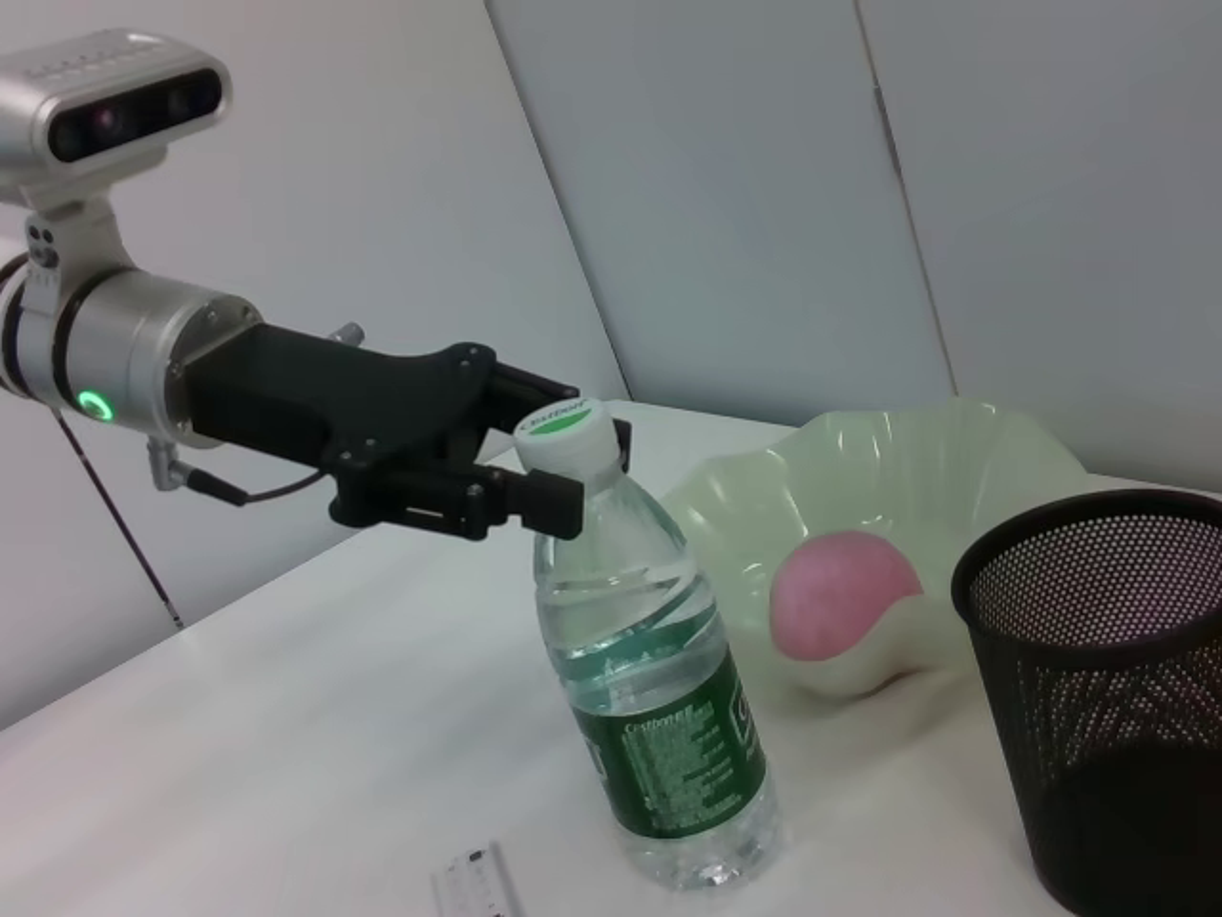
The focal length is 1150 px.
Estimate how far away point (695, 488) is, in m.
0.604
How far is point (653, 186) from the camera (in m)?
0.811
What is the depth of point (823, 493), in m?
0.611
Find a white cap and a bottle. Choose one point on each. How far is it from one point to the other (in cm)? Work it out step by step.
White cap: at (566, 438), depth ≈ 36.1 cm
Bottle: at (634, 635), depth ≈ 37.2 cm
Difference across the image ≈ 6.7 cm
Depth difference = 37.2 - 36.1 = 1.1 cm
Total distance = sqrt(difference across the image^2 + depth difference^2) = sqrt(6.7^2 + 1.1^2) = 6.8 cm
